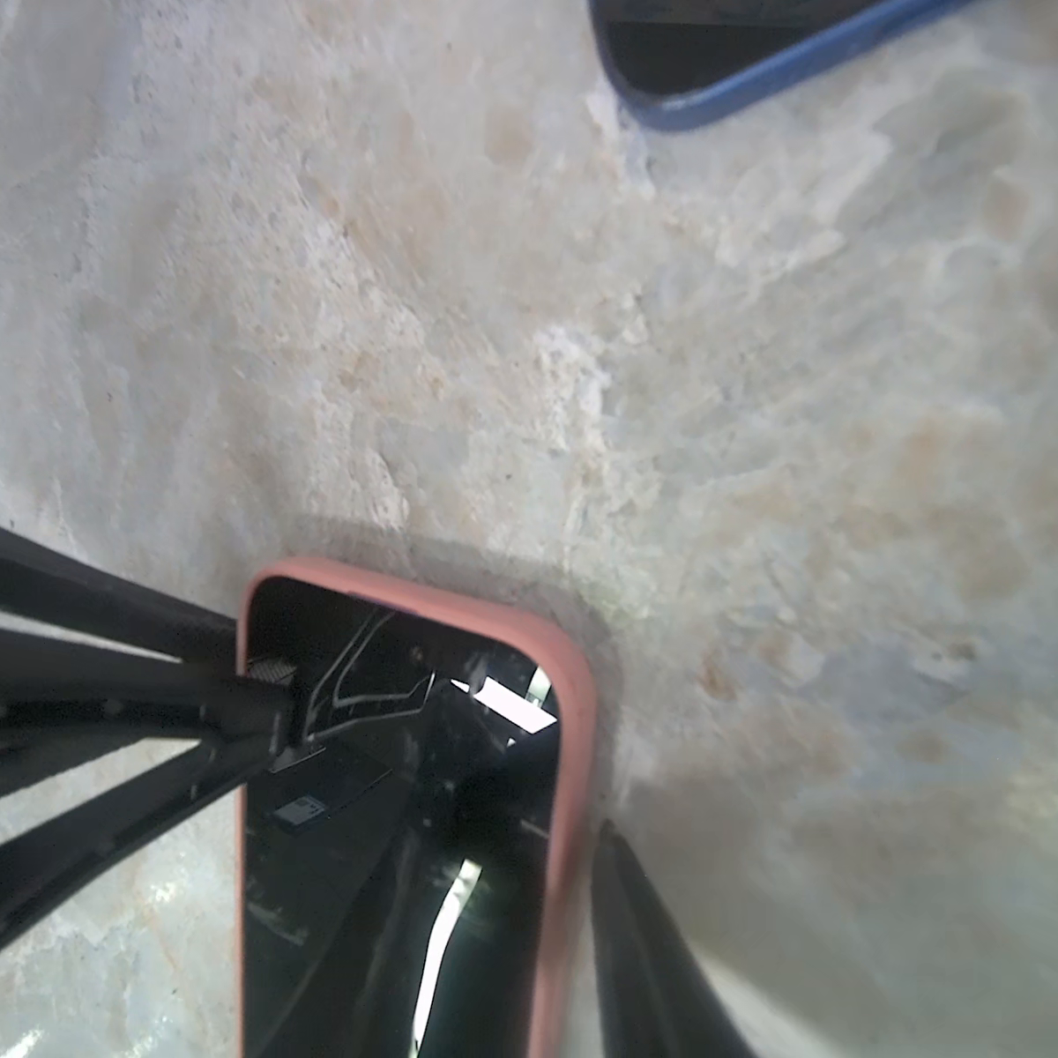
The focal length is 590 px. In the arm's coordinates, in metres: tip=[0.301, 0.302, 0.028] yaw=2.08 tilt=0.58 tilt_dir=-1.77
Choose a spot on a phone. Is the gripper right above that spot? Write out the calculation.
Phone: pixel (376, 957)
Going straight down, the gripper lands at: (510, 852)
Error right in the image: about -0.001 m
Error up in the image: about 0.007 m, after correcting for the viewing angle (in raw pixels, the point is below the landing spot)
Image right, in the arm's axes = (cos(yaw), sin(yaw)) = (cos(2.08), sin(2.08)) = (-0.487, 0.873)
Image up, in the arm's axes = (-sin(yaw), cos(yaw)) = (-0.873, -0.487)
Move = error right * image right + error up * image up = -0.001 * (-0.487, 0.873) + 0.007 * (-0.873, -0.487) = (-0.006, -0.004) m
Goal = tip + move = (0.301, 0.302) + (-0.006, -0.004) = (0.295, 0.298) m
Distance to move = sqrt((-0.006)^2 + (-0.004)^2) = 0.007 m
Lined up (within 0.02 m)? 0.007 < 0.02, so yes
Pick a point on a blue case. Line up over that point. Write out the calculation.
Blue case: pixel (670, 119)
Going straight down, the gripper lands at: (510, 852)
Error right in the image: about 0.024 m
Error up in the image: about 0.104 m
Image right, in the arm's axes = (cos(yaw), sin(yaw)) = (cos(2.08), sin(2.08)) = (-0.487, 0.873)
Image up, in the arm's axes = (-sin(yaw), cos(yaw)) = (-0.873, -0.487)
Move = error right * image right + error up * image up = 0.024 * (-0.487, 0.873) + 0.104 * (-0.873, -0.487) = (-0.102, -0.030) m
Goal = tip + move = (0.301, 0.302) + (-0.102, -0.030) = (0.199, 0.272) m
Distance to move = sqrt((-0.102)^2 + (-0.030)^2) = 0.106 m
Lined up to begin with (within 0.02 m)? 0.106 >= 0.02, so no
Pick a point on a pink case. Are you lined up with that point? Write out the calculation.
Pink case: pixel (511, 626)
Going straight down, the gripper lands at: (510, 852)
Error right in the image: about 0.001 m
Error up in the image: about 0.036 m
Image right, in the arm's axes = (cos(yaw), sin(yaw)) = (cos(2.08), sin(2.08)) = (-0.487, 0.873)
Image up, in the arm's axes = (-sin(yaw), cos(yaw)) = (-0.873, -0.487)
Move = error right * image right + error up * image up = 0.001 * (-0.487, 0.873) + 0.036 * (-0.873, -0.487) = (-0.032, -0.017) m
Goal = tip + move = (0.301, 0.302) + (-0.032, -0.017) = (0.269, 0.285) m
Distance to move = sqrt((-0.032)^2 + (-0.017)^2) = 0.036 m
Lined up (within 0.02 m)? 0.036 >= 0.02, so no
